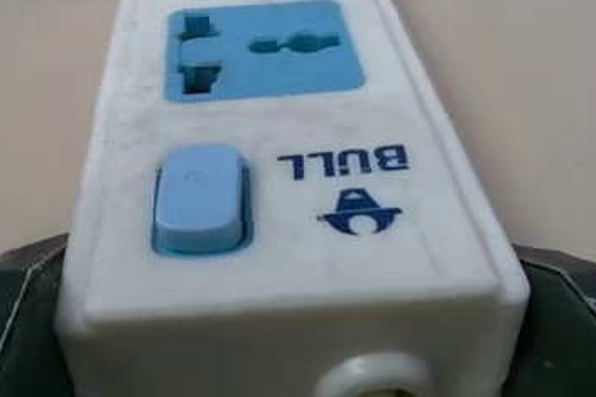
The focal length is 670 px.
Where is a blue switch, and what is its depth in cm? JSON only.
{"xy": [200, 181], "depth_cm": 8.6}
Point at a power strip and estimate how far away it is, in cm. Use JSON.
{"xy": [291, 252], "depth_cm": 8.1}
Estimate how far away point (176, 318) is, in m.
0.07
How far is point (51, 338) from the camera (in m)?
0.08
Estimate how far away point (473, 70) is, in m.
0.17
